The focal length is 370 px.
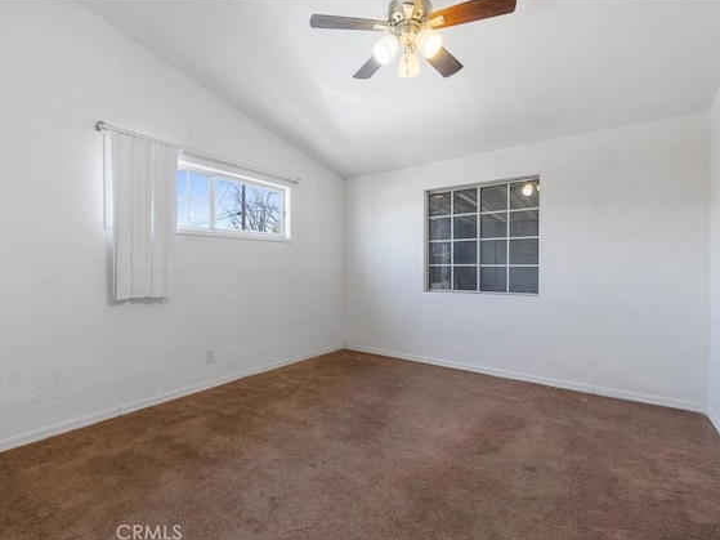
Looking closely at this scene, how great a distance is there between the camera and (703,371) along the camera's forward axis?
2956mm

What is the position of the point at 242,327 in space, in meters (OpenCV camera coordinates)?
(-1.22, 0.60, 3.77)

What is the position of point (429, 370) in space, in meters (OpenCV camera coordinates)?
(0.76, 1.11, 4.09)

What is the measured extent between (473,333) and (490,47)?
271 centimetres

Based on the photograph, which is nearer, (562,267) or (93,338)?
(93,338)

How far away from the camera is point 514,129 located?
346 centimetres

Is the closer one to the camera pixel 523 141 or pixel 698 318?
pixel 698 318

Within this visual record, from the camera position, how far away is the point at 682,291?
119 inches

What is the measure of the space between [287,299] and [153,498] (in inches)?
104

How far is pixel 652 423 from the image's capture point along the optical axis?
2.74 metres

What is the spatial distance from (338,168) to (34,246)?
330 centimetres

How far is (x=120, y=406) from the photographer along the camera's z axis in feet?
9.23

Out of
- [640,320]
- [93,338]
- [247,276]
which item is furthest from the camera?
[247,276]

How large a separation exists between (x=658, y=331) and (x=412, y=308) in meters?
2.30

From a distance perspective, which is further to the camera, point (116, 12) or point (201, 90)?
point (201, 90)

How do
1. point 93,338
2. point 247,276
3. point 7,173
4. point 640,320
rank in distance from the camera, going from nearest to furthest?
point 7,173 → point 93,338 → point 640,320 → point 247,276

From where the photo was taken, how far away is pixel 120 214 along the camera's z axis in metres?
2.72

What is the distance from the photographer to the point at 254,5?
2.54m

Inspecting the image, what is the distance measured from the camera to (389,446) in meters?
2.35

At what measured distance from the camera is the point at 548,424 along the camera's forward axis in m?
2.70

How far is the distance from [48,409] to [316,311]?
277 centimetres

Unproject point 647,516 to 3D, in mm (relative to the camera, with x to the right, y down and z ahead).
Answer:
(1307, 1123, 1718)

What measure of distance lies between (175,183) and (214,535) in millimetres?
2621
